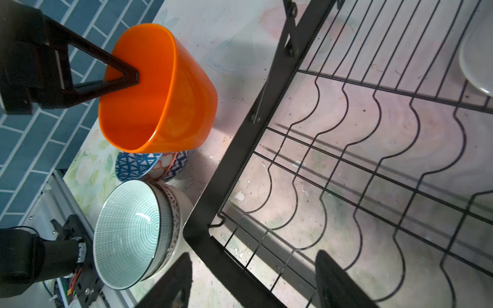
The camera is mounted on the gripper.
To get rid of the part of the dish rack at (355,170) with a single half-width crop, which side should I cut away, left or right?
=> right
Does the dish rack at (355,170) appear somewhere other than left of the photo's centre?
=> yes
